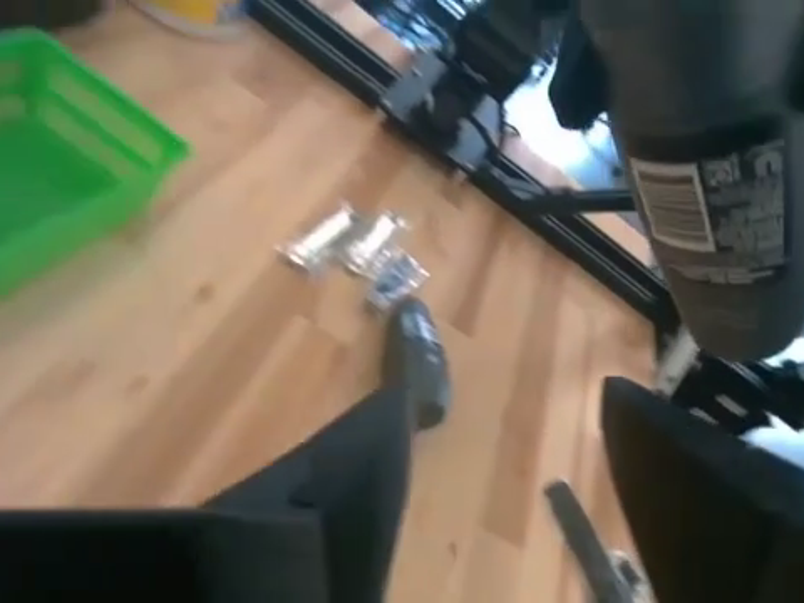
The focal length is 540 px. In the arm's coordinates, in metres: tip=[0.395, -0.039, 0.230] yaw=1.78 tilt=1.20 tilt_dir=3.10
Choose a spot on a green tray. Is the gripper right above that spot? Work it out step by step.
Green tray: at (52, 158)
Going straight down, the gripper lands: below the image
Offset right in the image ~ -0.185 m
Offset up in the image ~ 0.241 m
Image right, in the arm's axes = (cos(yaw), sin(yaw)) = (cos(1.78), sin(1.78)) = (-0.208, 0.978)
Image up, in the arm's axes = (-sin(yaw), cos(yaw)) = (-0.978, -0.208)
Move = offset right * image right + offset up * image up = -0.185 * (-0.208, 0.978) + 0.241 * (-0.978, -0.208) = (-0.197, -0.231) m
New position = tip + move = (0.395, -0.039) + (-0.197, -0.231) = (0.198, -0.270) m
Length of the move = sqrt((-0.197)**2 + (-0.231)**2) = 0.304 m
Lined up (within 0.02 m)? 0.304 >= 0.02, so no
